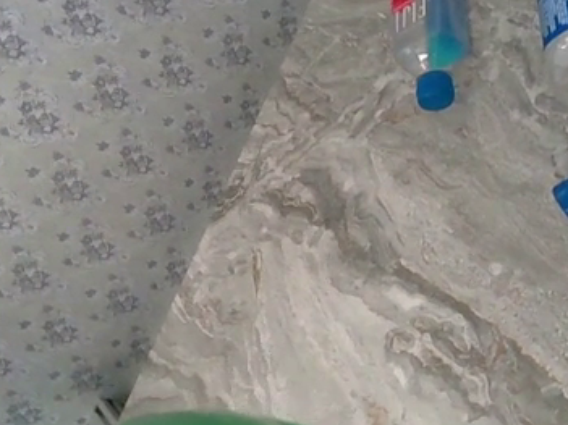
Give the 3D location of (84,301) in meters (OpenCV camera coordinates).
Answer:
(-0.247, 0.111, 0.760)

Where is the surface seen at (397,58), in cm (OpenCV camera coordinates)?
(10.2, -14.1, 59.9)

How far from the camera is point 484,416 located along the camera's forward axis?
1.557 feet

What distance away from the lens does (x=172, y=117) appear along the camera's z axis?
2.499 ft

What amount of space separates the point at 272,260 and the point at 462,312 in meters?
0.22

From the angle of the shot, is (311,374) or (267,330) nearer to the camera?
(311,374)

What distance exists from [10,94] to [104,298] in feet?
0.92

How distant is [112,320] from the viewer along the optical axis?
2.608 ft

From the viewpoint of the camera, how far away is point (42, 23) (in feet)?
2.08

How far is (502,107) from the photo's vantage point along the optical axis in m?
0.54

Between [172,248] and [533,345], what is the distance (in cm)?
47.9

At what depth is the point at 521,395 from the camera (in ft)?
1.52

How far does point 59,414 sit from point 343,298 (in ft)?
1.43

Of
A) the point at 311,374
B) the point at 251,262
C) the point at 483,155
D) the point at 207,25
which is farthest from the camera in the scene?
the point at 207,25

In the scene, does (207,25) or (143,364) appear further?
(143,364)

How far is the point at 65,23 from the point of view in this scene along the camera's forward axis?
64.8cm

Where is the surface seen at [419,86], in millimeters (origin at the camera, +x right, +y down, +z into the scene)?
(115, -108, 561)

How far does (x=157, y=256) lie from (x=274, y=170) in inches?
8.11

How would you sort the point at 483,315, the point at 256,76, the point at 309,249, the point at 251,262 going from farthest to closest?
the point at 256,76 → the point at 251,262 → the point at 309,249 → the point at 483,315

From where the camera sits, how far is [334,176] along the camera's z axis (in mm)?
649

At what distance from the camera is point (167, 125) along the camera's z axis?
29.92 inches

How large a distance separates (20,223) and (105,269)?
0.13 meters

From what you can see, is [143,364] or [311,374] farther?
[143,364]
